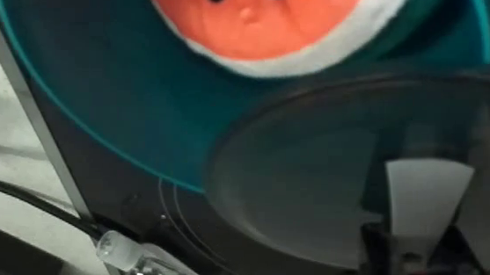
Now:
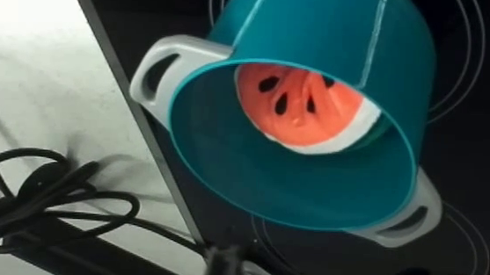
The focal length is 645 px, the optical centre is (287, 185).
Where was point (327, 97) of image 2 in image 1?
out of view
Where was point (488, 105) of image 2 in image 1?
out of view
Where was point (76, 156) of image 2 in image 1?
out of view
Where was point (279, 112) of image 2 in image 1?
out of view
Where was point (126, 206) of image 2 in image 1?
out of view
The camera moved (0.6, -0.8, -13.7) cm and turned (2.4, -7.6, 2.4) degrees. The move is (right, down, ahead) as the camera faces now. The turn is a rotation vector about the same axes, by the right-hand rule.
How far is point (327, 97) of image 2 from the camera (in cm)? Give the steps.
Same point in image 1: out of view, so can't triangulate
Depth by eye ~ 29.4 cm
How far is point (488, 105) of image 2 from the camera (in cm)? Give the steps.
Same point in image 1: out of view, so can't triangulate
Depth by eye ~ 34.5 cm
